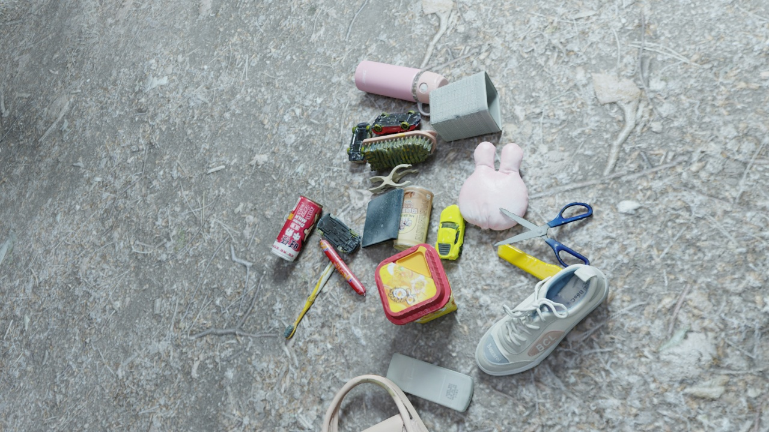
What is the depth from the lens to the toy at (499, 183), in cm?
96.9
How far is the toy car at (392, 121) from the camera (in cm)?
111.7
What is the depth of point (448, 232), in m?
0.97
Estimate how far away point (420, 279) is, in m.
0.87
